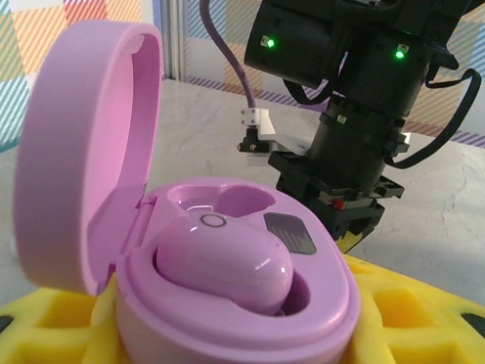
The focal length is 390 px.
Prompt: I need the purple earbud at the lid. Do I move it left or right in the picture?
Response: left

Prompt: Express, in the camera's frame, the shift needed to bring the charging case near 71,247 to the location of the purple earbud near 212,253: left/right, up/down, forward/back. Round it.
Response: 2 centimetres right; 0 centimetres down; 1 centimetre forward

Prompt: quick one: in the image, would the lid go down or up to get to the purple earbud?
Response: down

